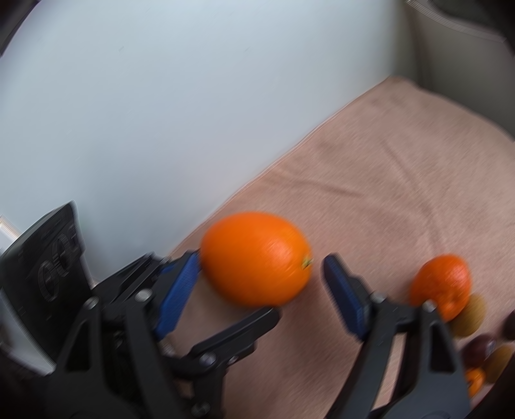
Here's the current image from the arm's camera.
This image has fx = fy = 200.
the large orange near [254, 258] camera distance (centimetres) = 10
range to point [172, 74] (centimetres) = 11
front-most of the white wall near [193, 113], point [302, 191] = white wall near [193, 113]
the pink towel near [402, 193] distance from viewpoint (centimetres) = 12
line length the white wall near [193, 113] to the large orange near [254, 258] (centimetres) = 11
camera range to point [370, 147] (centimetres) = 16
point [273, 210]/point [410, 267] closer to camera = point [410, 267]
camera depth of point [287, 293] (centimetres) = 10
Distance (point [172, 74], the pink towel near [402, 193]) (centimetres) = 19
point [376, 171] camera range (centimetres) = 15
